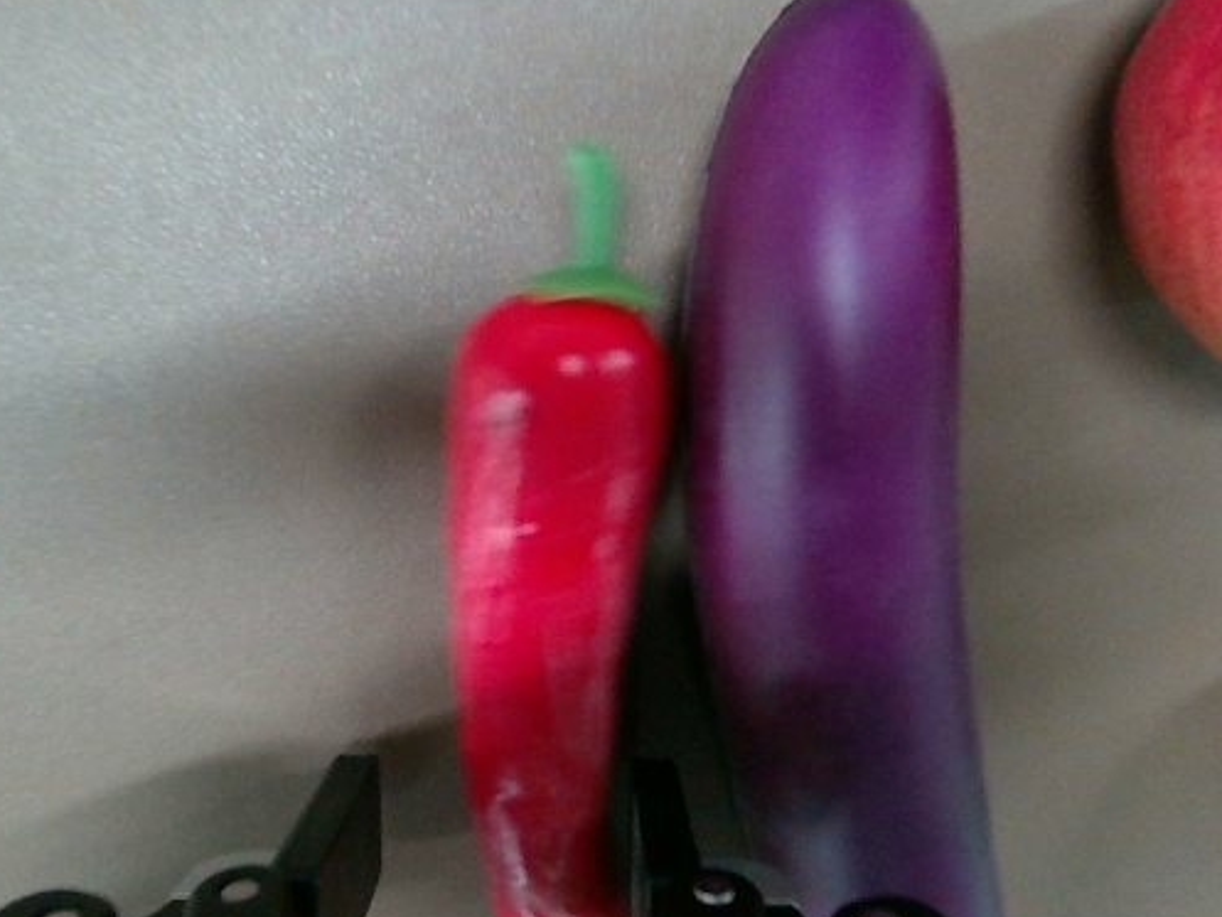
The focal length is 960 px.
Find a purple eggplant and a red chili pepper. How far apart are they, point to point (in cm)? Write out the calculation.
Purple eggplant: pixel (839, 468), depth ≈ 12.5 cm
Red chili pepper: pixel (549, 635), depth ≈ 12.9 cm
Gap in the image plane ≈ 4.4 cm
Depth gap = 12.9 - 12.5 = 0.4 cm
Straight-line distance = √(gap in the image plane² + depth gap²) = √(4.4² + 0.4²) = 4.4 cm
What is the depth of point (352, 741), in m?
0.158
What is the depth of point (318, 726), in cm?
15.7
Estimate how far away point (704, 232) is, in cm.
13.4
